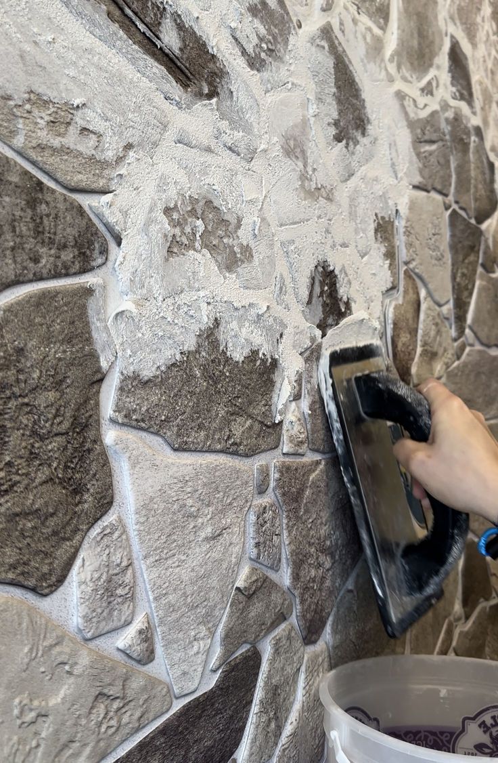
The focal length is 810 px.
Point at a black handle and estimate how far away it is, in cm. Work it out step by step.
Location: (444, 519)
Endpoints: (386, 373), (440, 587)
Apparent size = sqrt((440 - 386)**2 + (587 - 373)**2) = 221 px
Physical size ~ 18.6 cm
Distance = focal length * physical size / apparent size = 810 * 18.6 / 221 = 68.2 cm
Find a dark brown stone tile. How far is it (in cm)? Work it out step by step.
Location: (315, 537)
Endpoints: (309, 459), (317, 640)
Apparent size = sqrt((317 - 309)**2 + (640 - 459)**2) = 181 px
Physical size ~ 15.4 cm
Distance = focal length * physical size / apparent size = 810 * 15.4 / 181 = 68.9 cm
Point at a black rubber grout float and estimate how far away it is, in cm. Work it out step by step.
Location: (380, 476)
Endpoints: (346, 320), (423, 613)
Apparent size = sqrt((423 - 346)**2 + (613 - 320)**2) = 303 px
Physical size ~ 25.8 cm
Distance = focal length * physical size / apparent size = 810 * 25.8 / 303 = 69.0 cm
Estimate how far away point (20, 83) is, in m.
0.471
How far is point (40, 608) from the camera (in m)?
0.486
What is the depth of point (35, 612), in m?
0.480
